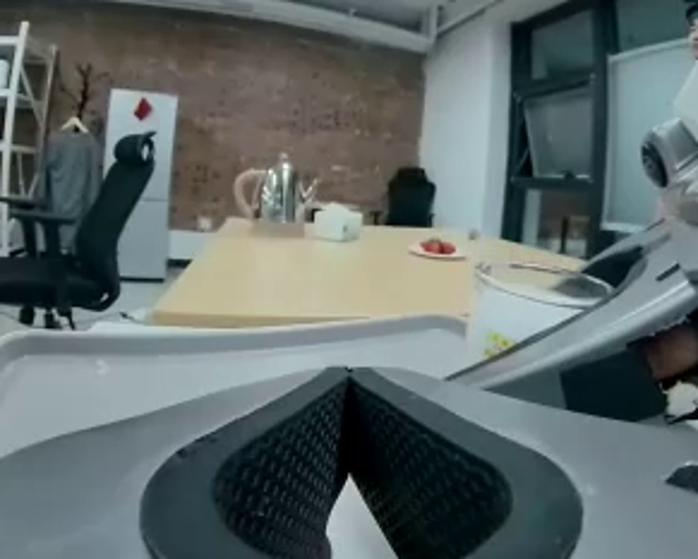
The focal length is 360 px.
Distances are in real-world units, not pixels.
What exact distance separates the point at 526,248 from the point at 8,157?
130.75 inches

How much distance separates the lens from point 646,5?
1643mm

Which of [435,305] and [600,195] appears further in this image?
[600,195]

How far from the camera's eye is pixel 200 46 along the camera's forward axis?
109.74 inches

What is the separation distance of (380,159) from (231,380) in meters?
3.78

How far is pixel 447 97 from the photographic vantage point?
3335mm

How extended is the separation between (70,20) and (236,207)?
2432mm

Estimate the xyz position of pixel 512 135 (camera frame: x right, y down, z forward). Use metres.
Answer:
(1.501, -1.253, 2.959)

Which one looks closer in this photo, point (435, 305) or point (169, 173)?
point (435, 305)

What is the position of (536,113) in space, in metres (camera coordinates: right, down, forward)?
(1.703, -1.413, 2.815)

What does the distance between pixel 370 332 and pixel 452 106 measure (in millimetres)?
3591

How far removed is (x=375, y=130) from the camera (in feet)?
11.95

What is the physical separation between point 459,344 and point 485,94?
3211mm

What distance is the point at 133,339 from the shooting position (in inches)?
9.47

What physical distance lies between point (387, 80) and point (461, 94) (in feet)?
2.92

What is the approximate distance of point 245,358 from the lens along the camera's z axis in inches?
10.57

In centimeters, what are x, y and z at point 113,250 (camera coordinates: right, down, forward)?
(-103.5, -8.7, 145.0)

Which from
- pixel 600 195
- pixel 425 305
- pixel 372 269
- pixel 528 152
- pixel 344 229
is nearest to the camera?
pixel 425 305

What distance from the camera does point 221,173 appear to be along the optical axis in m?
3.21

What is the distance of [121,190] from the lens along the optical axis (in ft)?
4.70

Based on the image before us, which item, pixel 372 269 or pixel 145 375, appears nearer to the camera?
pixel 145 375

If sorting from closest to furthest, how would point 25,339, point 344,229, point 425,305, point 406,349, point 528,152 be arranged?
point 25,339
point 406,349
point 425,305
point 344,229
point 528,152

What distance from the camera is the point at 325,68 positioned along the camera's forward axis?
3.26m
